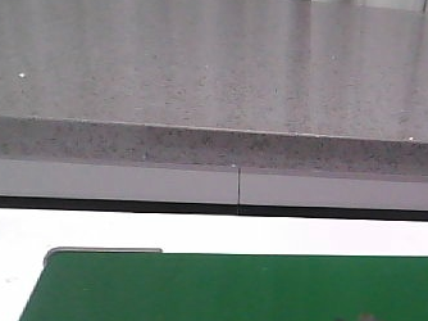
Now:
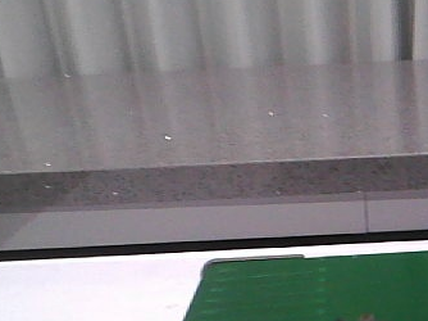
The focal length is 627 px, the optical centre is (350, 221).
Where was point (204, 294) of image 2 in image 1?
[42, 296]
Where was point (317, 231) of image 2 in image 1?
[185, 200]
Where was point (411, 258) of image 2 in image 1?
[275, 263]
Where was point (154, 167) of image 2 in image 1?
[0, 117]
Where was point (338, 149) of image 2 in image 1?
[215, 117]
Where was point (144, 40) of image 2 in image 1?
out of view
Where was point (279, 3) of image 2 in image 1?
out of view
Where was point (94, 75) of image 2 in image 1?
out of view
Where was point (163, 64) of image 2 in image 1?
out of view
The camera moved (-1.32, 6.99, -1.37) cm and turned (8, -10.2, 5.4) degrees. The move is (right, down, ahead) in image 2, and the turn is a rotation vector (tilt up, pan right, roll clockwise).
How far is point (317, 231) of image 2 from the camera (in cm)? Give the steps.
In image 1: (185, 200)
Lens distortion: small
Corrected for the turn = (185, 200) rotated by (-8, 10.2, -5.4) degrees = (302, 297)
Parallax in y = 297 - 231 = 66 px
Pixels from centre = 297 - 221 = 76 px
Depth = (focal length * move down - pixels from centre * move ahead) / parallax = (627 * 6.99 - 76 * (-1.37)) / 66 = (4382.73 - (-104.12)) / 66 = 4486.85 / 66 = 68.0 cm
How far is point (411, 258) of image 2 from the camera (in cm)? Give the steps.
In image 1: (275, 263)
Lens distortion: small
Corrected for the turn = (275, 263) rotated by (-8, 10.2, -5.4) degrees = (395, 354)
Parallax in y = 354 - 258 = 96 px
Pixels from centre = 354 - 221 = 133 px
Depth = (focal length * move down - pixels from centre * move ahead) / parallax = (627 * 6.99 - 133 * (-1.37)) / 96 = (4382.73 - (-182.21)) / 96 = 4564.94 / 96 = 47.6 cm
